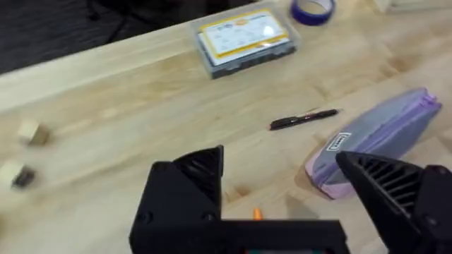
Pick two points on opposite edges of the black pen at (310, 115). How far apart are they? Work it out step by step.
Actual size ≈ 12.6 cm
Edges: (269, 126), (336, 110)
Size in pixels = √((336 − 269)² + (126 − 110)²) = 69 px
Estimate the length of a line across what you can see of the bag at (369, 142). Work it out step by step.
Actual size ≈ 20.9 cm
Edges: (313, 183), (434, 96)
Size in pixels = √((434 − 313)² + (183 − 96)²) = 149 px
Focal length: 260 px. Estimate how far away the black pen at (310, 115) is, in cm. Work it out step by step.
Depth = focal length × actual size / size in pixels = 260 × 12.6 / 69 = 47.5 cm
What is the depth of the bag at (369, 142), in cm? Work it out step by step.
Depth = focal length × actual size / size in pixels = 260 × 20.9 / 149 = 36.5 cm
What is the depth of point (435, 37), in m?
0.542
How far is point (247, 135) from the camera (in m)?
0.443
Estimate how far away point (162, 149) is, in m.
0.432
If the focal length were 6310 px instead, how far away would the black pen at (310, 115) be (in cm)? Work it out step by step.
Depth = focal length × actual size / size in pixels = 6310 × 12.6 / 69 = 1152.3 cm
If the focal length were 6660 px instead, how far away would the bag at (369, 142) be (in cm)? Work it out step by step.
Depth = focal length × actual size / size in pixels = 6660 × 20.9 / 149 = 934.2 cm
